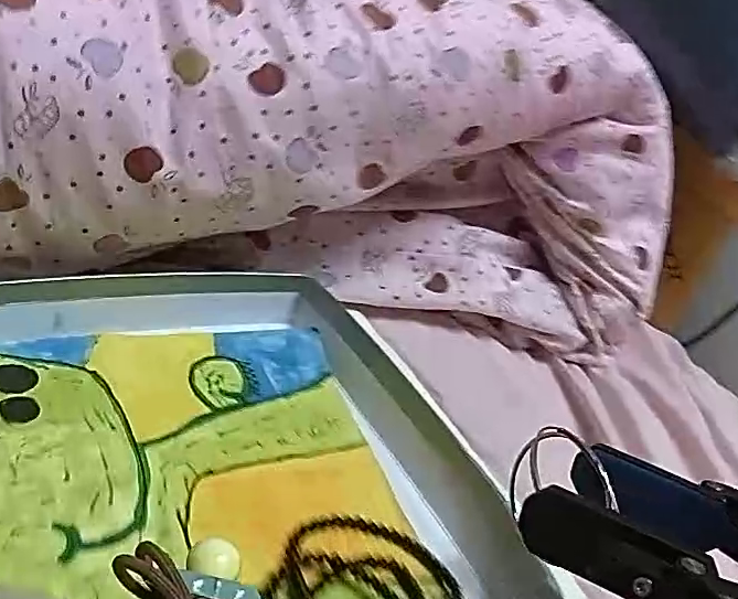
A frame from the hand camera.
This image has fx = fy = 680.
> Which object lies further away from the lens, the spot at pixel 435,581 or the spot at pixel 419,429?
The spot at pixel 419,429.
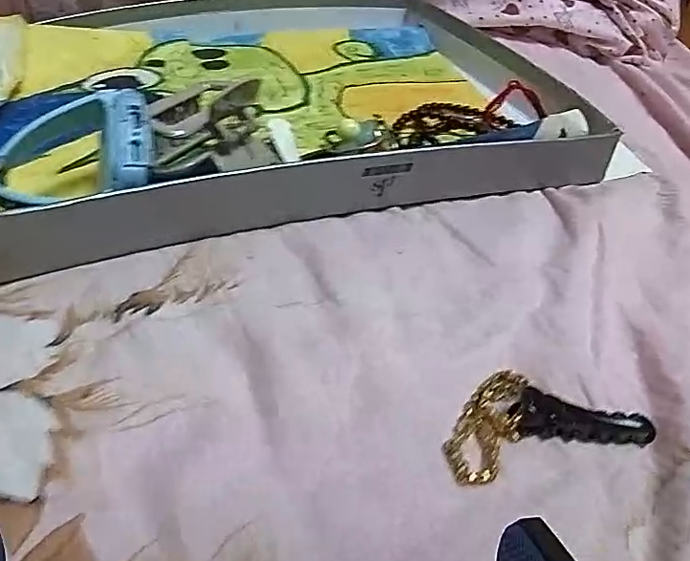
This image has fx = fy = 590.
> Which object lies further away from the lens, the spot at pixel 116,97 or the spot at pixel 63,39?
The spot at pixel 63,39.
